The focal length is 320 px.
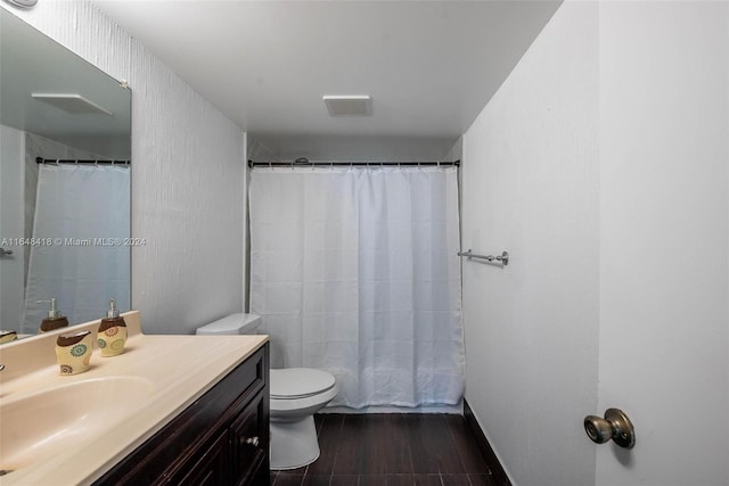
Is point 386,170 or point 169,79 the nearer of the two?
point 169,79

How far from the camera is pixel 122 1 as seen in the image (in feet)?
3.57

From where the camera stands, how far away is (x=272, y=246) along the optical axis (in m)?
2.33

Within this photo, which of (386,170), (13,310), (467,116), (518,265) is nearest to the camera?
(13,310)

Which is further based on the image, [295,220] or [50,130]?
[295,220]

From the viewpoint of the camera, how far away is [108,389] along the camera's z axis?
846mm

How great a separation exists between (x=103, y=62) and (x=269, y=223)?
4.35 ft

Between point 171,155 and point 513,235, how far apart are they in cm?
165

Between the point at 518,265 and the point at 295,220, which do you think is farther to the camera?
the point at 295,220

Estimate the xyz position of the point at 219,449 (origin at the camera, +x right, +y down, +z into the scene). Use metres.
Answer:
(-0.41, 0.58, 0.88)

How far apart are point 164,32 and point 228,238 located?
1.16m

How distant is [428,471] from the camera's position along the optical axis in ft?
5.62

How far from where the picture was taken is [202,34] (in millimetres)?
1248

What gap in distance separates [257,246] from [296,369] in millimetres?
912

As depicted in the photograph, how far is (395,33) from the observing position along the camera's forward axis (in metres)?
1.23

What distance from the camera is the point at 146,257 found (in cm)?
134

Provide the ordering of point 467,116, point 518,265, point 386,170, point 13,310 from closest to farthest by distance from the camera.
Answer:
point 13,310, point 518,265, point 467,116, point 386,170

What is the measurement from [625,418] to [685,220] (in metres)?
0.37

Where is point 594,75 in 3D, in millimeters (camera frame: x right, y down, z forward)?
(646, -471, 888)

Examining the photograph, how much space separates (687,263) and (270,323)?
2251 millimetres

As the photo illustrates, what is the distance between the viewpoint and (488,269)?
69.9 inches

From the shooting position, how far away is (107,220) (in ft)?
3.84

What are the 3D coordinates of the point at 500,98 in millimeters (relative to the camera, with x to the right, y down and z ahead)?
(696, -740, 1614)
